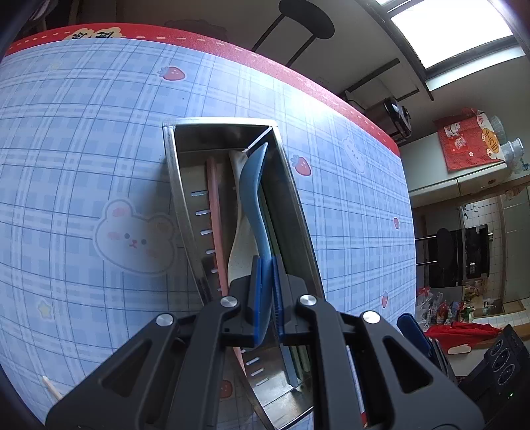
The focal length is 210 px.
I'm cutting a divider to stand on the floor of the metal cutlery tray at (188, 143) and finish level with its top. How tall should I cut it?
3.9cm
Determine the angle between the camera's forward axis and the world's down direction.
34 deg
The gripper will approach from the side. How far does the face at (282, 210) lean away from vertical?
6 deg
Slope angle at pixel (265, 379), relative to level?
0 deg
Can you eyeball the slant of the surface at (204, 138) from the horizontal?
84 deg
